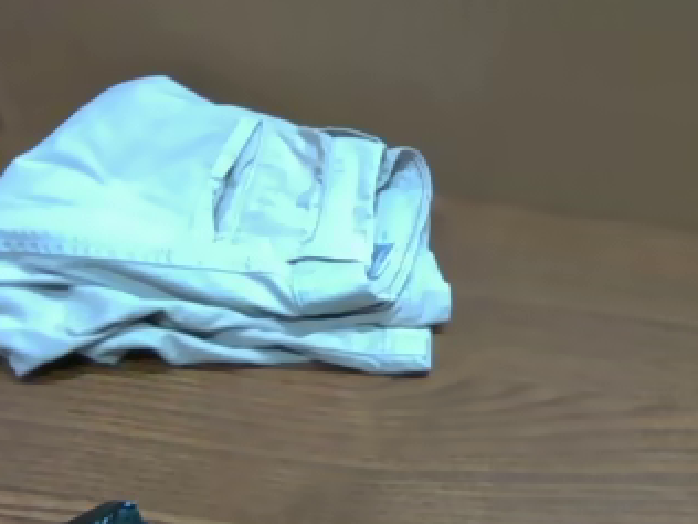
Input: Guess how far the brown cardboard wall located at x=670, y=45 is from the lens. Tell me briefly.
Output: Roughly 50.7 cm.
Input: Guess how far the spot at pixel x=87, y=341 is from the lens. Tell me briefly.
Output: Roughly 38.6 cm.
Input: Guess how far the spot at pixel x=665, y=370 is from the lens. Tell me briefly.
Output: Roughly 40.1 cm.
